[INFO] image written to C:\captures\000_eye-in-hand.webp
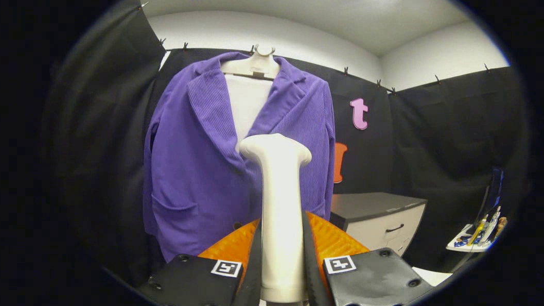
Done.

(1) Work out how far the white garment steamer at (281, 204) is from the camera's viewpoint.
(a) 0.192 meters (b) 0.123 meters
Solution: (b) 0.123 meters
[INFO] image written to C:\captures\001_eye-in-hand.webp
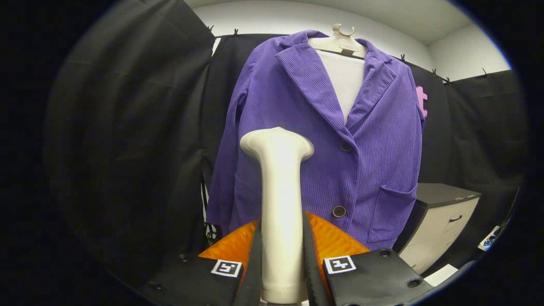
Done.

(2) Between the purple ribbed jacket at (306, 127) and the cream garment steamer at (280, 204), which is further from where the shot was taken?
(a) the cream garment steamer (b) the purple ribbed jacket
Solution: (b) the purple ribbed jacket
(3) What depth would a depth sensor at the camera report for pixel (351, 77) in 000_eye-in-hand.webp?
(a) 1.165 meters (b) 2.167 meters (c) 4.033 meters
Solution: (a) 1.165 meters
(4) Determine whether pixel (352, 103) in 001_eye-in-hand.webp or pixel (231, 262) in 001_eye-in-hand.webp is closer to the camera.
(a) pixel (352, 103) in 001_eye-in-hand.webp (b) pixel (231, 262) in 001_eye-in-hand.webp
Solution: (b) pixel (231, 262) in 001_eye-in-hand.webp
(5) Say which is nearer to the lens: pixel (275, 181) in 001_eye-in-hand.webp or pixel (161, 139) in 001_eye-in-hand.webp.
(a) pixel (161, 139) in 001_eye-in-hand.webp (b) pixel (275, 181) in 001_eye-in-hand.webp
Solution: (b) pixel (275, 181) in 001_eye-in-hand.webp
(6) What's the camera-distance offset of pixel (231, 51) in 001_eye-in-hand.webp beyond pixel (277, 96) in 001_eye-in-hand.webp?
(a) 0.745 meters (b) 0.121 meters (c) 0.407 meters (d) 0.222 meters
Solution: (a) 0.745 meters
